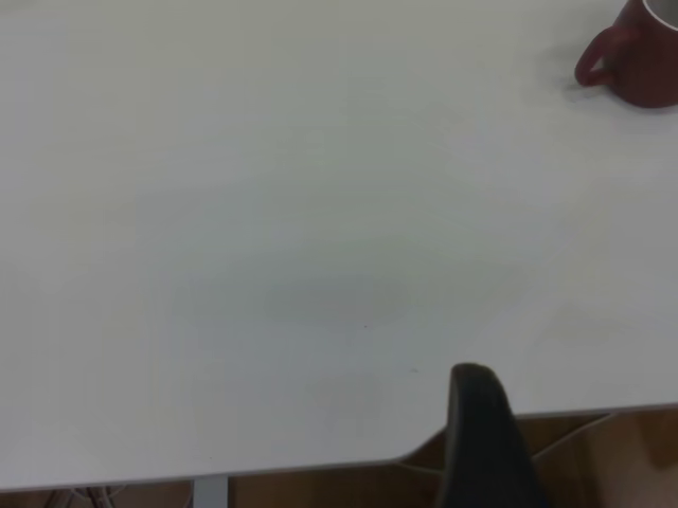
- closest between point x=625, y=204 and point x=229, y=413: Point x=229, y=413
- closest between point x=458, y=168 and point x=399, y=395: Point x=399, y=395
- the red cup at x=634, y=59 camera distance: 21 in
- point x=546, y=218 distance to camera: 21 in
